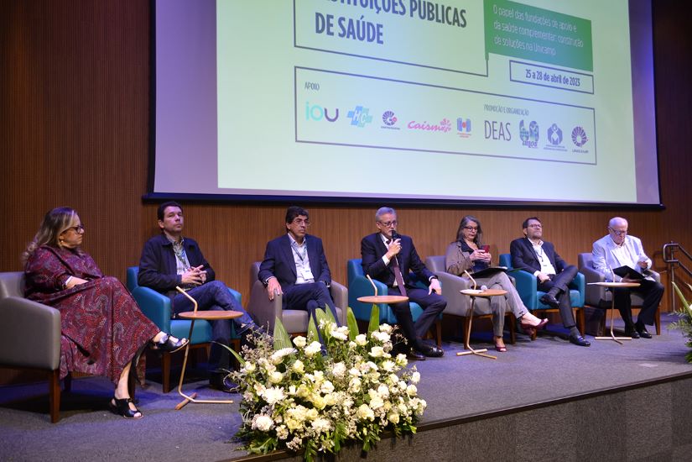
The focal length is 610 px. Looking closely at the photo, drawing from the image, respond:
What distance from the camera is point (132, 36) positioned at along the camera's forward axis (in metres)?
4.07

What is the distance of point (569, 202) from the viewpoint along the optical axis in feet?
19.7

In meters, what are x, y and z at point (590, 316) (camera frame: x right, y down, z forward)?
(2.23, 0.78, 5.61)

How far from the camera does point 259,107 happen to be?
4.39 meters

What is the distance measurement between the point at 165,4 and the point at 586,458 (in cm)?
372

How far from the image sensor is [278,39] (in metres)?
4.47

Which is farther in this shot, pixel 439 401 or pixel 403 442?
pixel 439 401

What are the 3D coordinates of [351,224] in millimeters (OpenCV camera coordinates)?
(40, -50, 4902)

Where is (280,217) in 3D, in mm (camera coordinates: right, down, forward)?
(-488, -97, 4578)

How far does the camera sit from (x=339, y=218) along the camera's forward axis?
15.9ft

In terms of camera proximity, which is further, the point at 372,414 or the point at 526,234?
the point at 526,234

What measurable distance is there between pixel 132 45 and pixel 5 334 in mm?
2063

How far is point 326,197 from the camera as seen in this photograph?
15.4 feet

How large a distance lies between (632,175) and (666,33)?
177 cm

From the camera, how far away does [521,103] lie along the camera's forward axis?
5.68 meters

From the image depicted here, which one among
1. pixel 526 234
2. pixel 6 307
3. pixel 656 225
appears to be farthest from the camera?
pixel 656 225

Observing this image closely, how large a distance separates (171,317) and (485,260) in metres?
2.51

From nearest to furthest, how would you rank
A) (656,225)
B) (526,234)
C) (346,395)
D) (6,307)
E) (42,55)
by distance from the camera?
(346,395)
(6,307)
(42,55)
(526,234)
(656,225)

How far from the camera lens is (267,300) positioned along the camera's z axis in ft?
12.6

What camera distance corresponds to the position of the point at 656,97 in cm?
675

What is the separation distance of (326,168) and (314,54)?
0.86m

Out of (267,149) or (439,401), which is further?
(267,149)

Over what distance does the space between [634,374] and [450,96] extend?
2745mm
